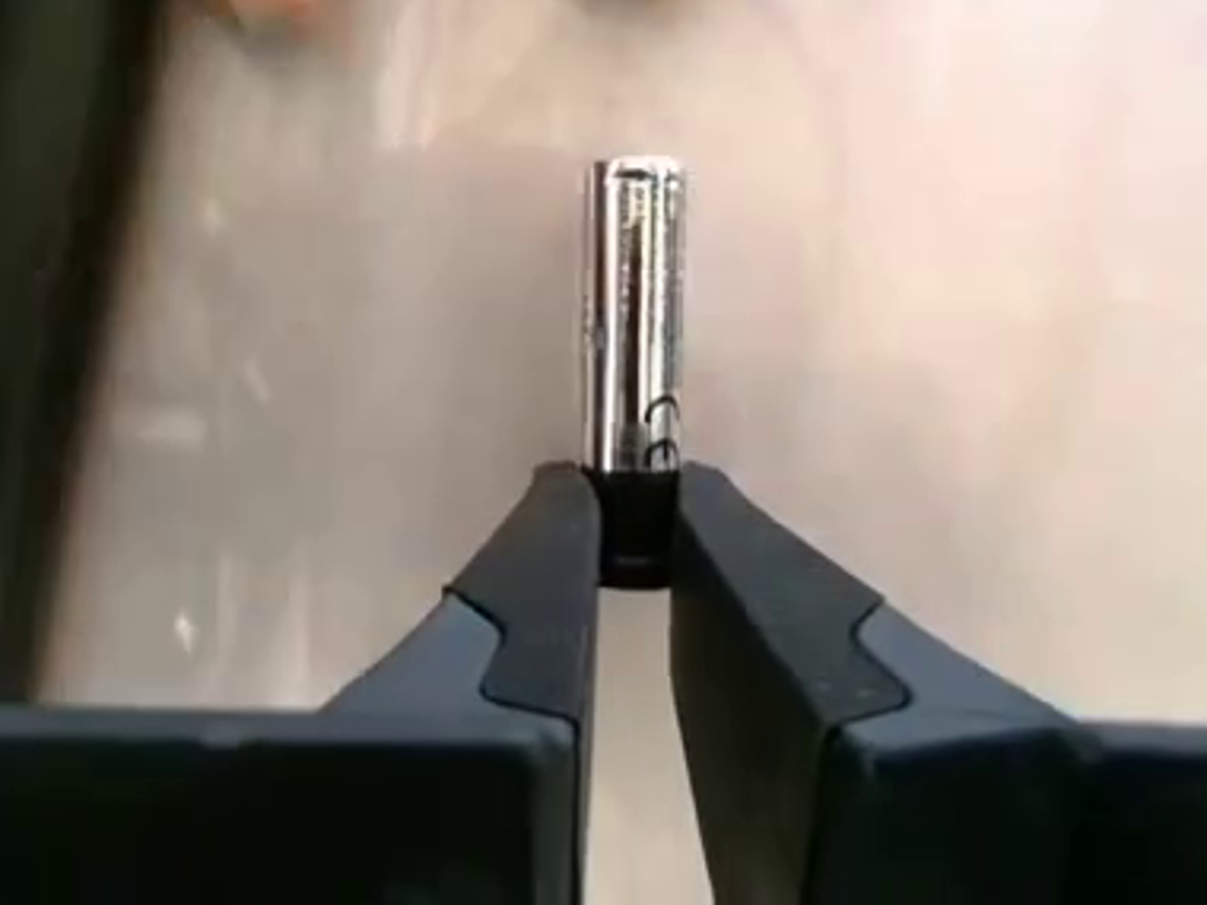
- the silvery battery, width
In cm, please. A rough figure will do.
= 1
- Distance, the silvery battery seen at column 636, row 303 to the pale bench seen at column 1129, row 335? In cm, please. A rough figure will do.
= 6
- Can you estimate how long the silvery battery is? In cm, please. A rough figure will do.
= 3
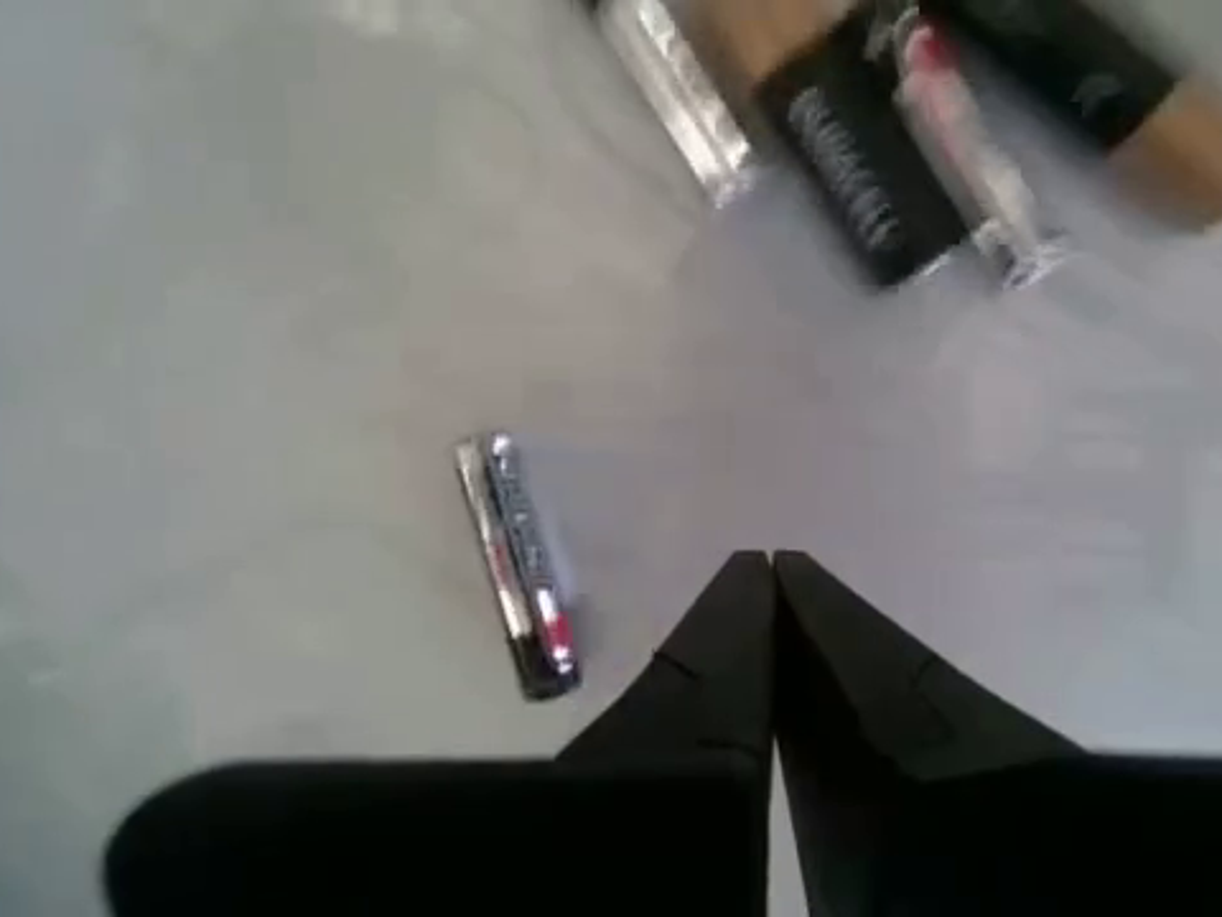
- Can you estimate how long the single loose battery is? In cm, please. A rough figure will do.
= 4
